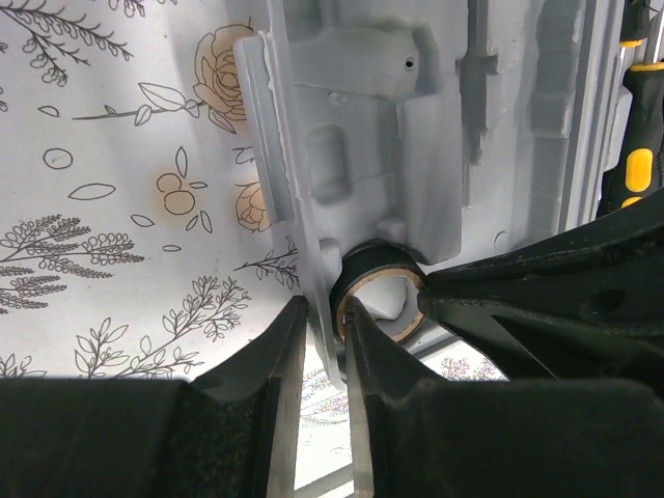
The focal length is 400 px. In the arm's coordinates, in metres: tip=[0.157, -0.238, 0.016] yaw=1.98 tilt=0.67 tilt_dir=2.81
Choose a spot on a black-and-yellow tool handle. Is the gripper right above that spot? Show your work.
Black-and-yellow tool handle: pixel (635, 178)
Going straight down, the gripper lands at: (324, 304)
Gap right in the image ~ 0.148 m
Gap up in the image ~ 0.037 m
Image right, in the arm's axes = (cos(yaw), sin(yaw)) = (cos(1.98), sin(1.98)) = (-0.398, 0.917)
Image up, in the arm's axes = (-sin(yaw), cos(yaw)) = (-0.917, -0.398)
Move = gap right * image right + gap up * image up = 0.148 * (-0.398, 0.917) + 0.037 * (-0.917, -0.398) = (-0.093, 0.121) m
Goal = tip + move = (0.157, -0.238) + (-0.093, 0.121) = (0.064, -0.117) m
Length of the move = sqrt((-0.093)**2 + 0.121**2) = 0.153 m
Lined up (within 0.02 m)? 0.153 >= 0.02, so no
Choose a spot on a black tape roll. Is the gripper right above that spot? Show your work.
Black tape roll: pixel (375, 261)
Going straight down, the gripper lands at: (324, 304)
Gap right in the image ~ 0.012 m
Gap up in the image ~ 0.020 m
Image right, in the arm's axes = (cos(yaw), sin(yaw)) = (cos(1.98), sin(1.98)) = (-0.398, 0.917)
Image up, in the arm's axes = (-sin(yaw), cos(yaw)) = (-0.917, -0.398)
Move = gap right * image right + gap up * image up = 0.012 * (-0.398, 0.917) + 0.020 * (-0.917, -0.398) = (-0.023, 0.003) m
Goal = tip + move = (0.157, -0.238) + (-0.023, 0.003) = (0.134, -0.235) m
Length of the move = sqrt((-0.023)**2 + 0.003**2) = 0.023 m
Lined up (within 0.02 m)? 0.023 >= 0.02, so no
